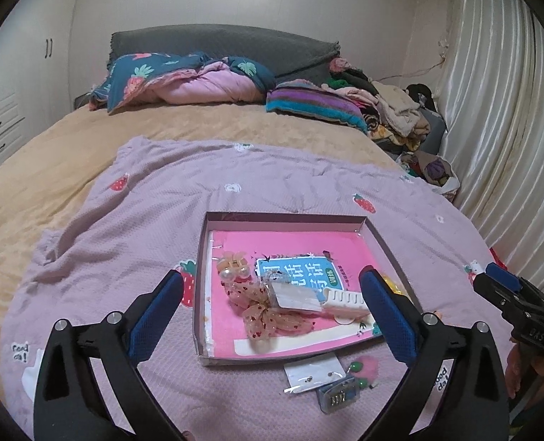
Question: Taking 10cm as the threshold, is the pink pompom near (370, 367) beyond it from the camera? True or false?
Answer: True.

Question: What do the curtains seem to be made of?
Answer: Fabric

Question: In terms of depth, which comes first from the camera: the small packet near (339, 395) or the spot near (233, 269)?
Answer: That's the small packet.

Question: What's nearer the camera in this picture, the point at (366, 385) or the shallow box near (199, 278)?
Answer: The point at (366, 385) is closest.

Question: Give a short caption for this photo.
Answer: Tray of small items on a bed

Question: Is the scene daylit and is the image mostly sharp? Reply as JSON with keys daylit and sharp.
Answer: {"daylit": true, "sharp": true}

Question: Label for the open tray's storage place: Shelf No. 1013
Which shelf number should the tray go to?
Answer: Shelf No. 1013

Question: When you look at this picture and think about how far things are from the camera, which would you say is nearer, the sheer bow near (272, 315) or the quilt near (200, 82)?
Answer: The sheer bow is in front.

